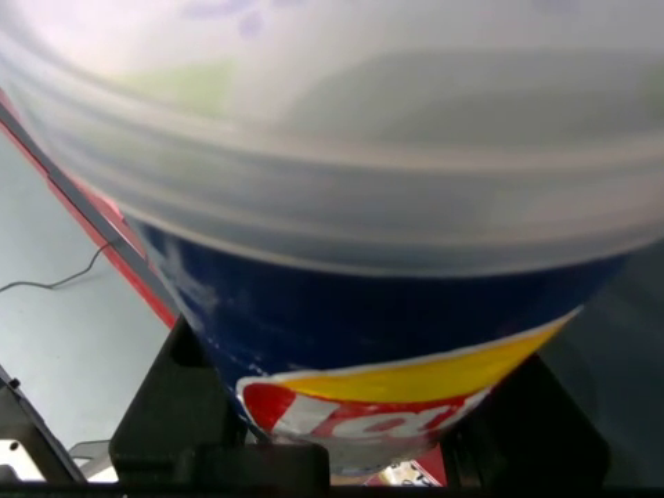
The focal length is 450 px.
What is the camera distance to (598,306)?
11.15 inches

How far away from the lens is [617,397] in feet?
0.830

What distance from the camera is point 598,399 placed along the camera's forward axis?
0.252 metres

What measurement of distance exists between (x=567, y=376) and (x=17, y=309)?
1553mm

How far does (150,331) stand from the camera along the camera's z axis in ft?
4.124

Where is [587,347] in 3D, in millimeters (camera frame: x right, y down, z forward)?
(143, 56, 269)

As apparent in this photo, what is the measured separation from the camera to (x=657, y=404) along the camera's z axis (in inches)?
9.89

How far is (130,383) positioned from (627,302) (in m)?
1.214

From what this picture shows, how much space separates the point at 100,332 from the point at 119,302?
102mm

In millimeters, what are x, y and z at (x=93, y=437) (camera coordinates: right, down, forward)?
(-625, 496, 1140)

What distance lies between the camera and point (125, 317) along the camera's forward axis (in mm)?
1289

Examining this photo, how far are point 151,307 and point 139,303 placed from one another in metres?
0.071

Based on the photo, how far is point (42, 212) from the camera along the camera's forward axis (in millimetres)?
1502

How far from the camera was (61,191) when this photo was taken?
4.759ft

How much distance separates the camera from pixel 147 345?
124.1cm

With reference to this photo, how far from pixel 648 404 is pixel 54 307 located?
58.52 inches

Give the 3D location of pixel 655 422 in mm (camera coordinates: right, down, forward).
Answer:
(164, 89, 246)
